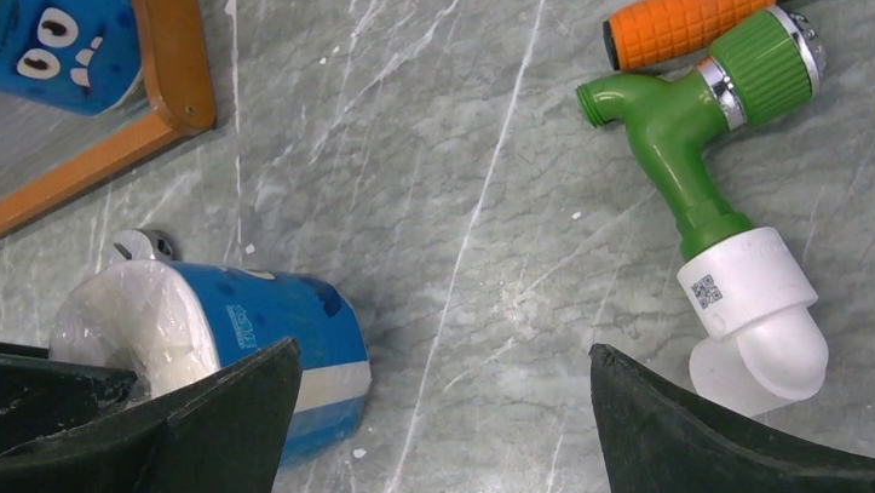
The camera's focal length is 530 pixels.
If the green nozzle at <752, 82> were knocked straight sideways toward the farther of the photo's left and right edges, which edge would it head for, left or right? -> left
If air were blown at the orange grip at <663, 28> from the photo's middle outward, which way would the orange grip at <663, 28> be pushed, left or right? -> right
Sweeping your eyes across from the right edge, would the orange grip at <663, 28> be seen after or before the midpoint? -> before
